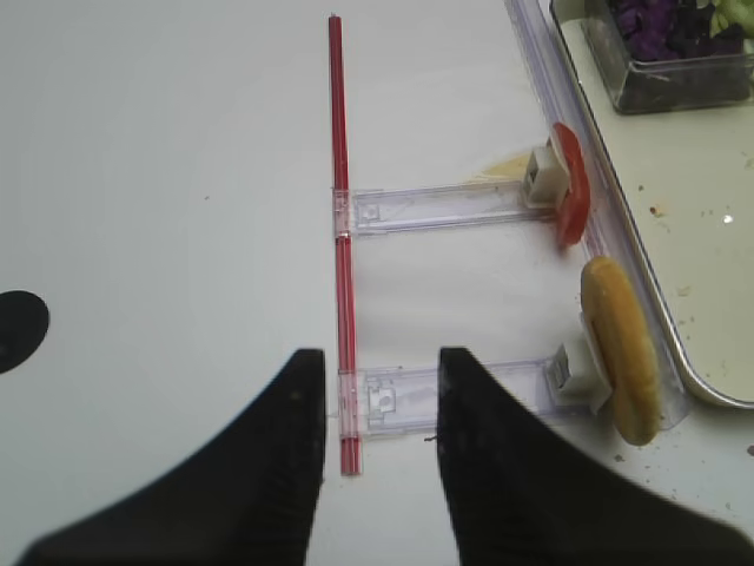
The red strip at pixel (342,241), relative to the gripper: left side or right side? The answer is left.
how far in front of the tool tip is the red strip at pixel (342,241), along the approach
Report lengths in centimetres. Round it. 27 cm along the approach axis.
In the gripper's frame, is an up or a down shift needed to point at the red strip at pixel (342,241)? It's down in the gripper's frame.
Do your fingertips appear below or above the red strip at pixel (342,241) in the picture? In the picture, the fingertips are below the red strip at pixel (342,241).
